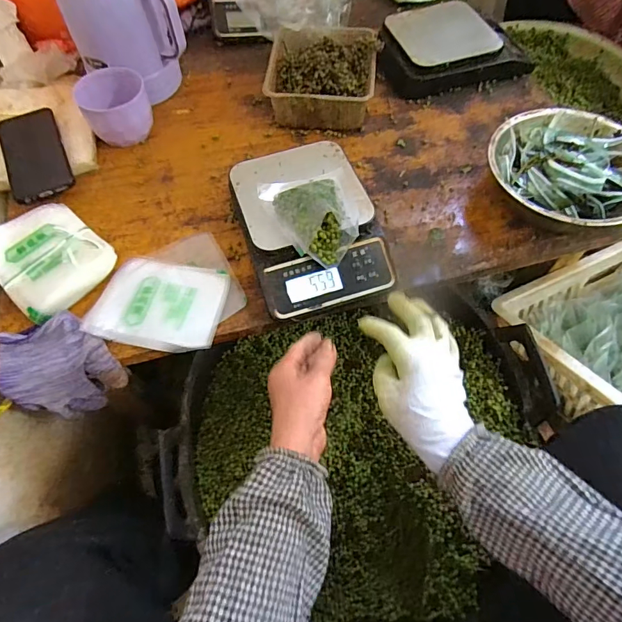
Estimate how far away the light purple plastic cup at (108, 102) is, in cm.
61.0
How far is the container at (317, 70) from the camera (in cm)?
64.7
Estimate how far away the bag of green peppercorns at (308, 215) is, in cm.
47.4
